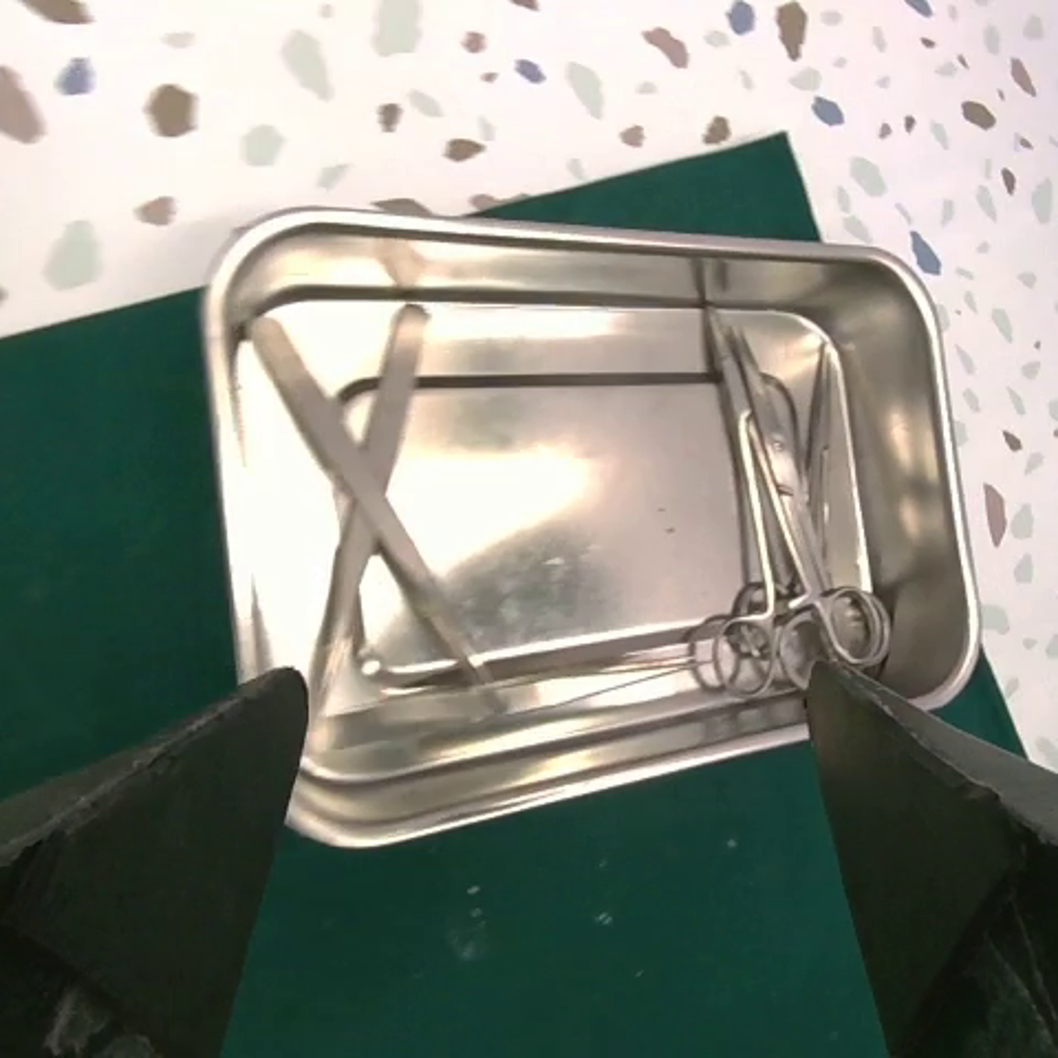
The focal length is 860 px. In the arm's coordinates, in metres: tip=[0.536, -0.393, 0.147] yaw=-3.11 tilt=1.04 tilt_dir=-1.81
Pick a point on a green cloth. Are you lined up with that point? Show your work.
Green cloth: at (666, 915)
Spot straight below the gripper: (405, 667)
Error right in the picture ≈ 0.089 m
Error up in the picture ≈ -0.082 m
Picture right, in the arm's axes = (cos(yaw), sin(yaw)) = (cos(-3.11), sin(-3.11)) = (-1.000, -0.032)
Picture up, in the arm's axes = (-sin(yaw), cos(yaw)) = (0.032, -1.000)
Move = error right × picture right + error up × picture up = 0.089 × (-1.000, -0.032) + (-0.082) × (0.032, -1.000) = (-0.092, 0.079) m
New position = tip + move = (0.536, -0.393) + (-0.092, 0.079) = (0.444, -0.314) m
Distance to move = √((-0.092)² + 0.079²) = 0.121 m
Lined up (within 0.02 m)? 0.121 ≥ 0.02, so no
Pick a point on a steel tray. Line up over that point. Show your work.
Steel tray: at (563, 490)
Spot straight below the gripper: (405, 667)
Error right in the picture ≈ 0.050 m
Error up in the picture ≈ 0.058 m
Picture right, in the arm's axes = (cos(yaw), sin(yaw)) = (cos(-3.11), sin(-3.11)) = (-1.000, -0.032)
Picture up, in the arm's axes = (-sin(yaw), cos(yaw)) = (0.032, -1.000)
Move = error right × picture right + error up × picture up = 0.050 × (-1.000, -0.032) + 0.058 × (0.032, -1.000) = (-0.048, -0.060) m
New position = tip + move = (0.536, -0.393) + (-0.048, -0.060) = (0.488, -0.453) m
Distance to move = √((-0.048)² + (-0.060)²) = 0.077 m
Lined up already (within 0.02 m)? 0.077 ≥ 0.02, so no
